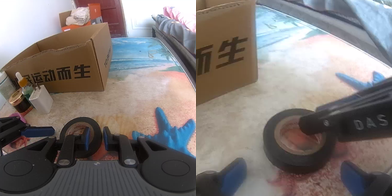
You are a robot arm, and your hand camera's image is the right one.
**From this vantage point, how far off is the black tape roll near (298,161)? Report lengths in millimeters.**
143 millimeters

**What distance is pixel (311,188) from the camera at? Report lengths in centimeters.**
14.1 centimeters

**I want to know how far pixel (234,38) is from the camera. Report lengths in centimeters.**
18.6 centimeters

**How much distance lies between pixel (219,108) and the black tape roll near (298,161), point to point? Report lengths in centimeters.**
11.0 centimeters

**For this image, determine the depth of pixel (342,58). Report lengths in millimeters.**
311 millimeters

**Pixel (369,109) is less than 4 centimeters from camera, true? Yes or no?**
No

